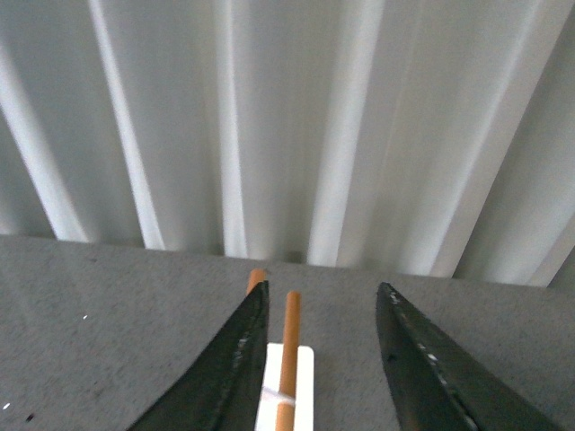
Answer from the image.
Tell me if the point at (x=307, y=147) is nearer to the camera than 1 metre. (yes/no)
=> Yes.
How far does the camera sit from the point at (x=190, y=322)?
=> 485 millimetres.
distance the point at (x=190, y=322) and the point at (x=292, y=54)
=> 368 millimetres.
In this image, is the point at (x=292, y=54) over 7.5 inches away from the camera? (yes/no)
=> Yes.
